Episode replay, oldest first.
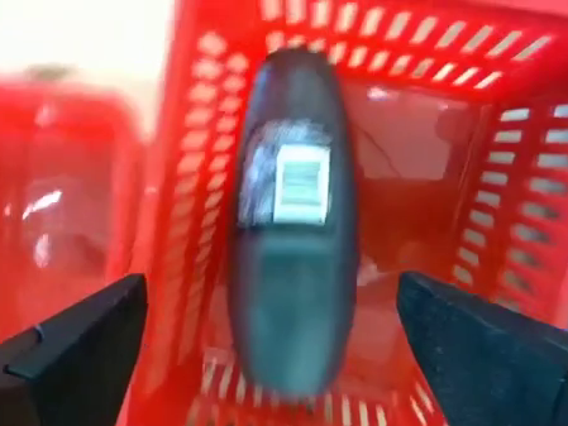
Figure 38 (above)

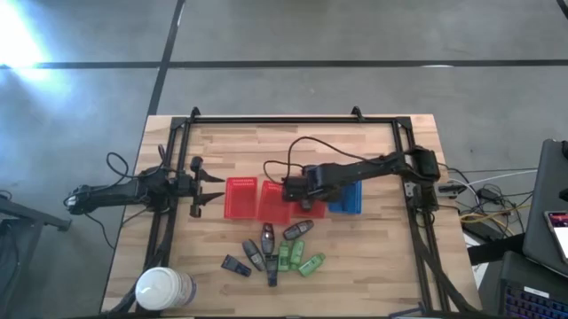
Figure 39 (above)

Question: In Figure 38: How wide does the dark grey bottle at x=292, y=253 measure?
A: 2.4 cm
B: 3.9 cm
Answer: B

